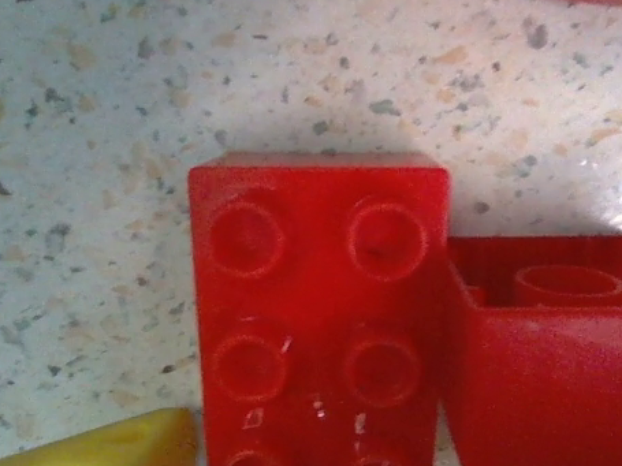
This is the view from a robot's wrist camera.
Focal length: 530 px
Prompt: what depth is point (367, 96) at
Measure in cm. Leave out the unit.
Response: 7.9

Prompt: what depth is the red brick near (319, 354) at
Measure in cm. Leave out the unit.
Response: 7.0

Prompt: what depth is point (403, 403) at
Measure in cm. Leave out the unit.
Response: 7.2

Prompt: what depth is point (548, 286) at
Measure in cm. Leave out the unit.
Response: 7.3

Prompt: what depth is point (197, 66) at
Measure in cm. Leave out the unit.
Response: 8.0

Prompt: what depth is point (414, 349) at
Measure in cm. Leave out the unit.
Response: 6.7

